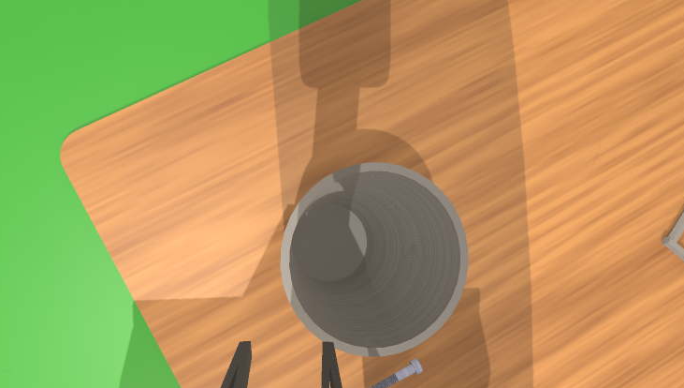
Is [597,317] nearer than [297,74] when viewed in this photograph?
No

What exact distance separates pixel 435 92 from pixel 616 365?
0.637ft

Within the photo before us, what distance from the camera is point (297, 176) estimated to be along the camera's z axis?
0.303 meters

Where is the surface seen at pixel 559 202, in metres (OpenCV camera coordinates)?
(0.128, 0.005, 0.329)

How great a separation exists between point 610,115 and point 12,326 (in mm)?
349

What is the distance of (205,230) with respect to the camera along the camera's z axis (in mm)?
293

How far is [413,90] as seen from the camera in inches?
12.43

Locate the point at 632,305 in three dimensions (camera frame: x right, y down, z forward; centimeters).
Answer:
(17.4, 6.6, 33.5)

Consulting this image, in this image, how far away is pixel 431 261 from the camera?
0.222m

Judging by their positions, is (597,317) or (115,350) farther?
(597,317)

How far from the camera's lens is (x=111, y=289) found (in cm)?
28.6

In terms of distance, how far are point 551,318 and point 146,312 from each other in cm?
22.5

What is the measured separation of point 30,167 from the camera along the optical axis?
11.07 inches

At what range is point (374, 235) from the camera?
290 mm

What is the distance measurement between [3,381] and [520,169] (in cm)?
29.4

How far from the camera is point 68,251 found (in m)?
0.283
